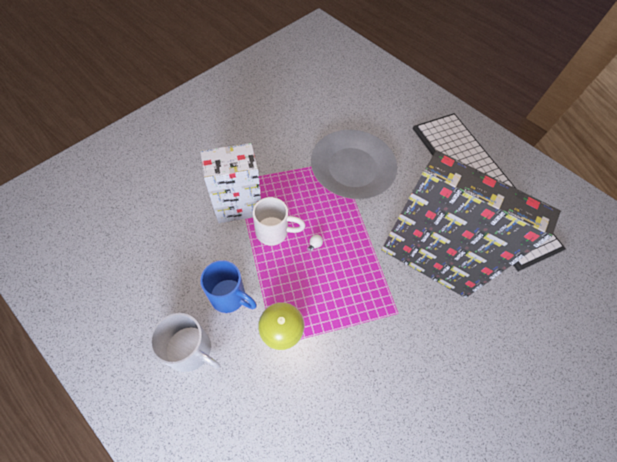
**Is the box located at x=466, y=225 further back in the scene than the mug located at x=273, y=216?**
no

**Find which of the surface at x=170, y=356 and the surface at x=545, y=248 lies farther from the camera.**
the surface at x=545, y=248

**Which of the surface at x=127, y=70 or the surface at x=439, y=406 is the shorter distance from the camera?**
the surface at x=439, y=406

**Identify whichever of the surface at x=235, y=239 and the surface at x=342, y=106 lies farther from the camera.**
the surface at x=342, y=106

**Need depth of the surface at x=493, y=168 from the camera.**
roughly 907 mm

